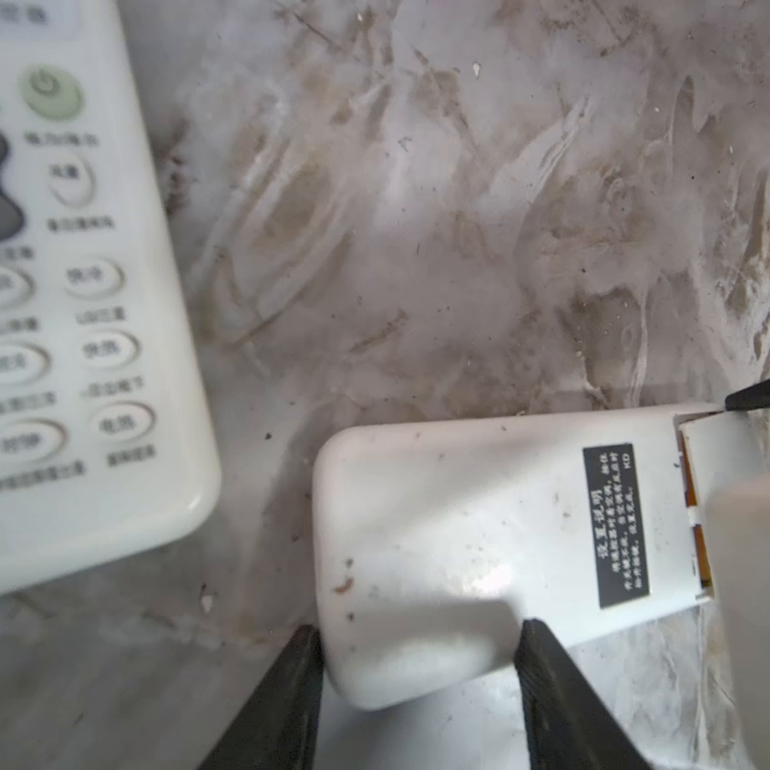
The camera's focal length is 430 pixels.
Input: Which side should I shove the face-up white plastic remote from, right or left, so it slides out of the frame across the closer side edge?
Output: right
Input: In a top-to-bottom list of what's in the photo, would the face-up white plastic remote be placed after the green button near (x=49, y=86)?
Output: yes
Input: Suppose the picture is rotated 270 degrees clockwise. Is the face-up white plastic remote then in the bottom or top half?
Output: bottom
